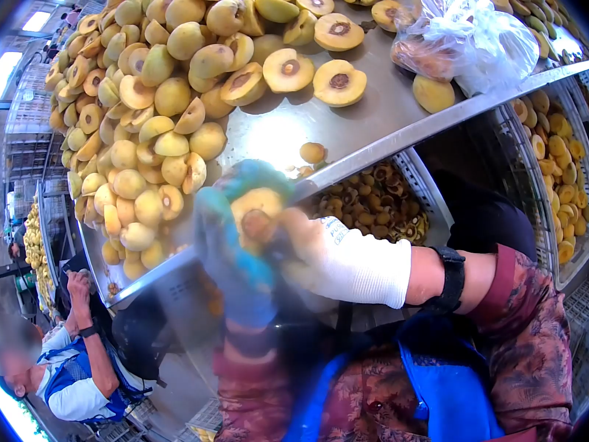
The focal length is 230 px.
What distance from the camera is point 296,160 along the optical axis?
294 mm

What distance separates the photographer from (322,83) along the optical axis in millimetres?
236

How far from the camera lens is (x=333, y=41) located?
0.744 feet

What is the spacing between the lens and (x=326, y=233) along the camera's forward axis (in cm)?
18.1

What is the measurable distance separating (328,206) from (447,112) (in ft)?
1.207

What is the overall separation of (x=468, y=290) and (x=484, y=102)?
226 mm

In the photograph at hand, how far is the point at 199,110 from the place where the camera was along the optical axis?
0.933 ft

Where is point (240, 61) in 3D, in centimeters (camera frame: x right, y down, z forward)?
(-7.5, -22.0, 24.9)

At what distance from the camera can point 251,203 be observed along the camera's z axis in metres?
0.188

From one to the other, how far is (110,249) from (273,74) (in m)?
0.580

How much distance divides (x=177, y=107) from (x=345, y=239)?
0.316 meters

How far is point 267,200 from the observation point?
20.0cm

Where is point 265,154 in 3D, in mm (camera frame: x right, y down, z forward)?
(-41, -93, 305)

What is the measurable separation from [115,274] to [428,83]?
0.823 metres

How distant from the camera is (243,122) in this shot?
311 mm

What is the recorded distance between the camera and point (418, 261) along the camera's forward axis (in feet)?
0.539

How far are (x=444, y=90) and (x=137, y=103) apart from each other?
444mm

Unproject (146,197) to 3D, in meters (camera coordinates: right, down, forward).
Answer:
(-0.248, -0.041, 0.321)
